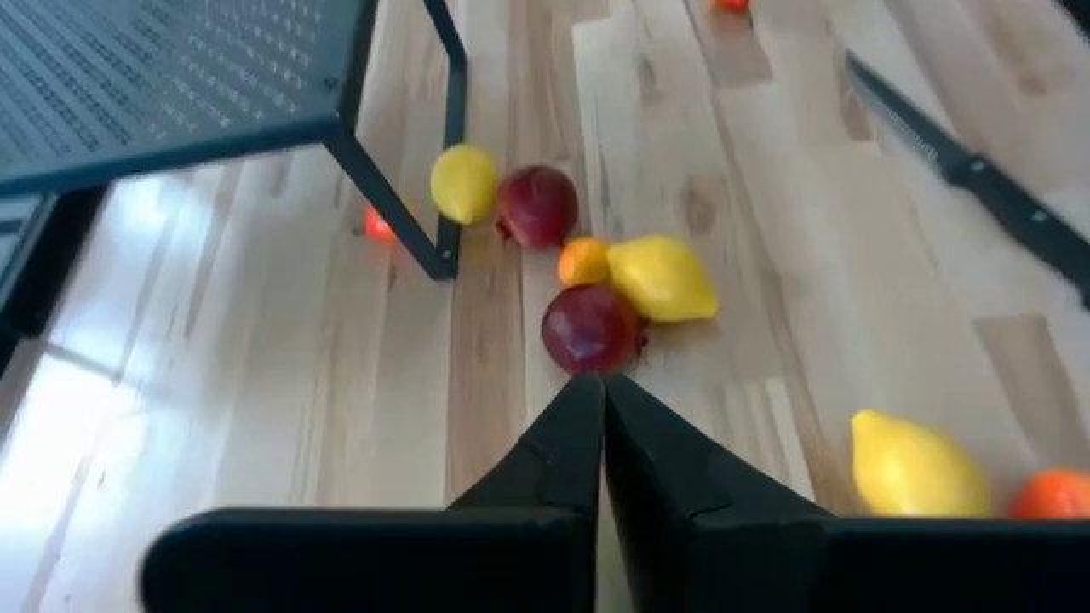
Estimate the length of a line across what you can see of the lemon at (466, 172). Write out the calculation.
Real span ≈ 5.0 cm
Opposite edges: (456, 222), (472, 145)
Span in pixels = √((472 - 456)² + (222 - 145)²) = 79 px
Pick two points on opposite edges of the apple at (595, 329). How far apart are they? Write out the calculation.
Real span ≈ 5.2 cm
Opposite edges: (542, 329), (644, 329)
Span in pixels = 644 - 542 = 102 px
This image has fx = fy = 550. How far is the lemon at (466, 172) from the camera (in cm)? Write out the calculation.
Depth = focal length · real span / span in pixels = 550 · 5.0 / 79 = 34.8 cm
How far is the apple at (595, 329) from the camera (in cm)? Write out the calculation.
Depth = focal length · real span / span in pixels = 550 · 5.2 / 102 = 28.0 cm
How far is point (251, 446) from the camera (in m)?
0.31
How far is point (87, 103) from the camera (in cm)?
26.5
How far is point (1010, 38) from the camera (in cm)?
35.0
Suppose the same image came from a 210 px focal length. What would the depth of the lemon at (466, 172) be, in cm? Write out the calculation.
Depth = focal length · real span / span in pixels = 210 · 5.0 / 79 = 13.3 cm
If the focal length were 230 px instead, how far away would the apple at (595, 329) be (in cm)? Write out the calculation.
Depth = focal length · real span / span in pixels = 230 · 5.2 / 102 = 11.7 cm
